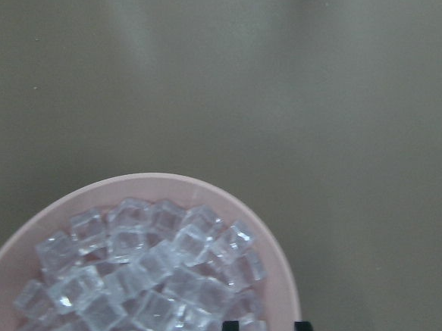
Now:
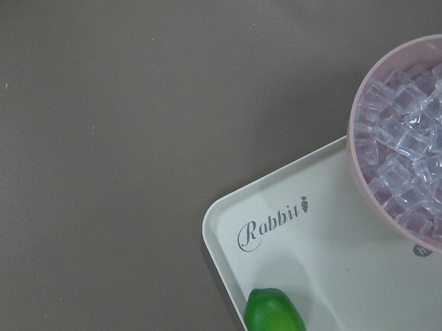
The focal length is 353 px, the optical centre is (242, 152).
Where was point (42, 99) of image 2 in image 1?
out of view
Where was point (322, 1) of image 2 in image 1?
[130, 84]
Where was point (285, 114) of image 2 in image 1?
[17, 211]
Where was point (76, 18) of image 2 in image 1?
out of view
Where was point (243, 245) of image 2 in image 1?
out of view
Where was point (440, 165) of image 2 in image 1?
out of view
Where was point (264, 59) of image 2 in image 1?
[24, 133]
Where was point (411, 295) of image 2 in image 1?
out of view
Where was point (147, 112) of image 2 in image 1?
out of view
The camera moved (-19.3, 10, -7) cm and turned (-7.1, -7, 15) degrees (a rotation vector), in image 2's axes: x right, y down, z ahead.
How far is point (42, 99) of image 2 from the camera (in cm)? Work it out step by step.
Match in image 1: out of view, so can't triangulate
Depth ~ 41.0 cm
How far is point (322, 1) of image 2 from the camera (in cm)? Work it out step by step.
Match in image 1: (130, 84)
Lens distortion: small
Without the rotation = (130, 84) rotated by (7.1, 7, -15) degrees = (154, 67)
Parallax in x = 154 - 322 = -168 px
Pixels from centre = 154 - 242 = -88 px
Depth = (focal length * move right - pixels from centre * move ahead) / parallax = (353 * (-19.3) - (-88) * (-7)) / (-168) = (-6812.9 - 616) / (-168) = -7428.9 / (-168) = 44.2 cm
